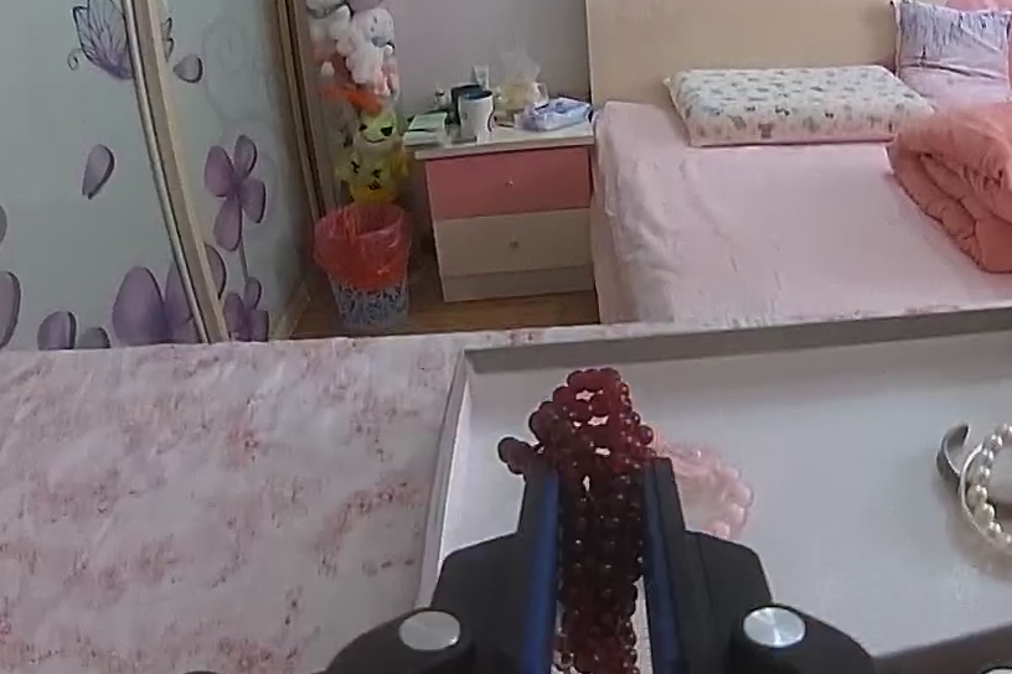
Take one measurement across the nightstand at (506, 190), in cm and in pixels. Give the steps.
Actual span ≈ 46.7 cm
Endpoints: (501, 127), (515, 295)
Span in pixels = √((515 − 501)² + (295 − 127)²) = 169 px
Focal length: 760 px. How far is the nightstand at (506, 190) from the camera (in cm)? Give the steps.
Distance from the camera = focal length × actual span / span in pixels = 760 × 46.7 / 169 = 210.0 cm
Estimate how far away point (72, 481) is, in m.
0.33
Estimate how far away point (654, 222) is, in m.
1.43
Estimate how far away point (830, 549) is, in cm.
28.8
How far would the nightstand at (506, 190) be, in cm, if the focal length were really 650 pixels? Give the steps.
Distance from the camera = focal length × actual span / span in pixels = 650 × 46.7 / 169 = 179.6 cm
